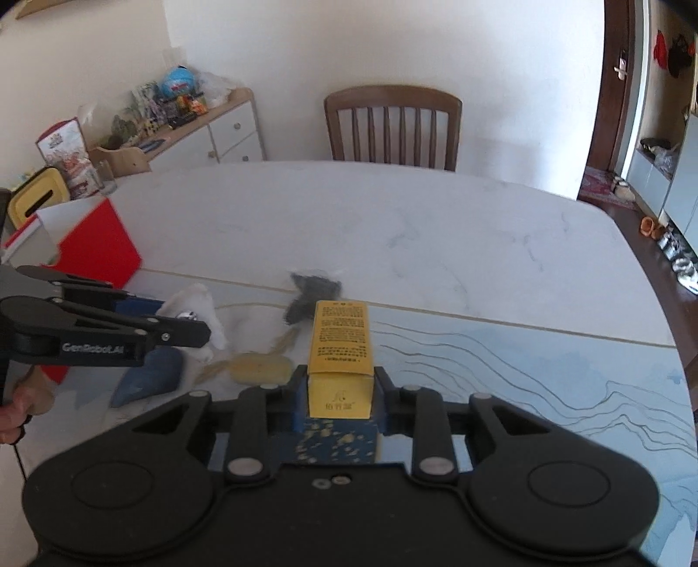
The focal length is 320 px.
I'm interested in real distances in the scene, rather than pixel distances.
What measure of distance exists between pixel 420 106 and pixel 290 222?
2.589 feet

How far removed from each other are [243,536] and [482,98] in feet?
4.004

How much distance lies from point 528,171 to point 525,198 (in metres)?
0.826

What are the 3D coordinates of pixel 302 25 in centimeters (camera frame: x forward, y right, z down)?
(83.2, -13.7, -95.0)

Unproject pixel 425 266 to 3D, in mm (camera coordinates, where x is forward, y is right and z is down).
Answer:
(328, 86, -31)

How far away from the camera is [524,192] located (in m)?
0.421

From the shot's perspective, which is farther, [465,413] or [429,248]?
[429,248]

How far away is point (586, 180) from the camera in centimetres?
192.7

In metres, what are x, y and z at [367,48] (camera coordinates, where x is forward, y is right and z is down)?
(0.861, 0.087, -0.843)

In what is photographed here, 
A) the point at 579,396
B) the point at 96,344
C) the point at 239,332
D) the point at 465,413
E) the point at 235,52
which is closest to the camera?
the point at 465,413

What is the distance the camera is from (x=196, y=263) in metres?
0.374

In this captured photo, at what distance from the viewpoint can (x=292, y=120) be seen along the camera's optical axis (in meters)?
1.133

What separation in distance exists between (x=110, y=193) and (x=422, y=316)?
0.784m

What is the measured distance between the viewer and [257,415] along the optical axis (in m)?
0.079

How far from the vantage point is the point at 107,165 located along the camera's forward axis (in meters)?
0.595

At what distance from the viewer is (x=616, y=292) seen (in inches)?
10.77

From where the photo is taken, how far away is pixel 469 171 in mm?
1104

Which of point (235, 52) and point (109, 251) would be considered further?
point (235, 52)

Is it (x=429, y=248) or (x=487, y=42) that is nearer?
(x=429, y=248)

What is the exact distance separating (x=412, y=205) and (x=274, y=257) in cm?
19.1

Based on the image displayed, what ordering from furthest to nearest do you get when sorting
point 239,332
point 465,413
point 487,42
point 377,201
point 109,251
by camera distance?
point 487,42 → point 377,201 → point 109,251 → point 239,332 → point 465,413

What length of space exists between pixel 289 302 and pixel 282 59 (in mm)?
1097

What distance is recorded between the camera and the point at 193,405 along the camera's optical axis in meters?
0.081
